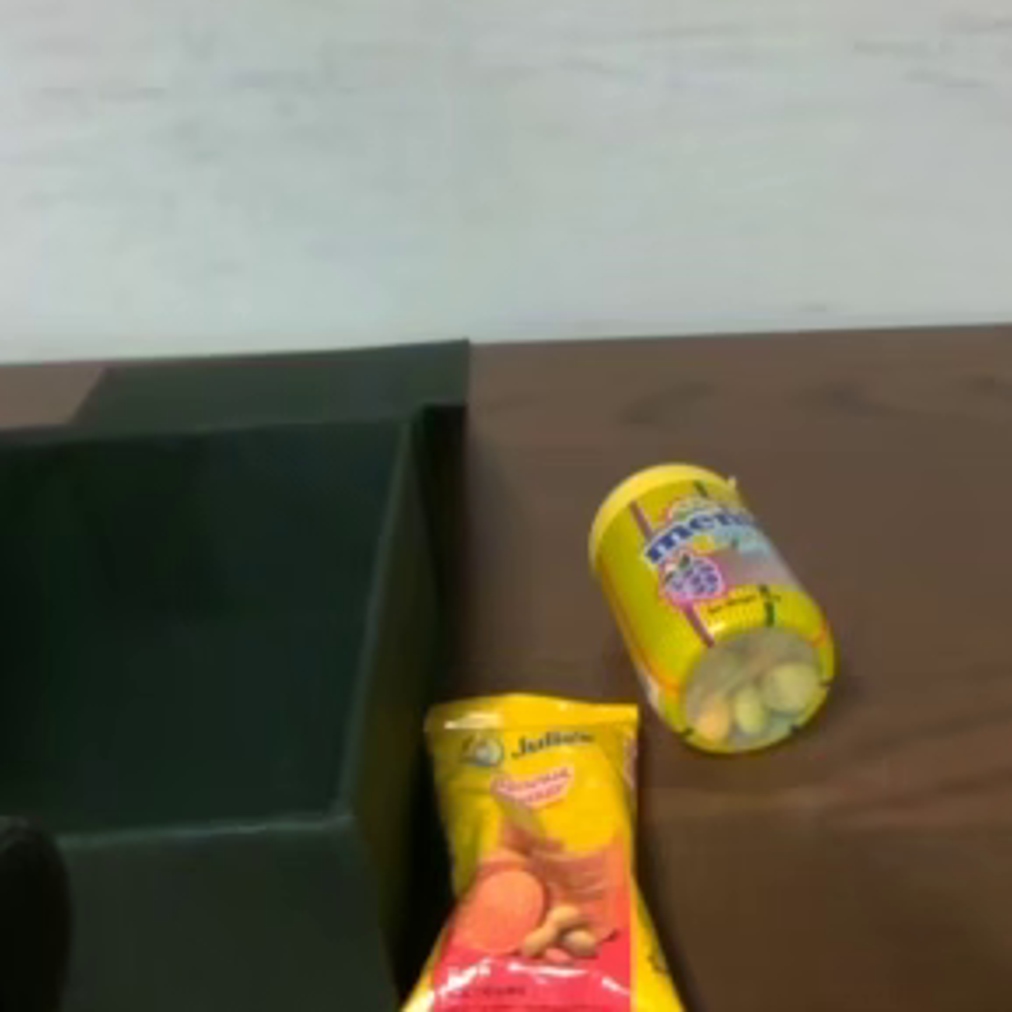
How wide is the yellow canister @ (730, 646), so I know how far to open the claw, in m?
0.051 m.
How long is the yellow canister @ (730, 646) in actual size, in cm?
9.4 cm.
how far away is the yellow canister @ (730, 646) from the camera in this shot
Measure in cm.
31.3 cm.
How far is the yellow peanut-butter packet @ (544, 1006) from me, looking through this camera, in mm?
249 mm.
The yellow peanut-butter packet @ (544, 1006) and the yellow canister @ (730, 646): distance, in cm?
10.7 cm.
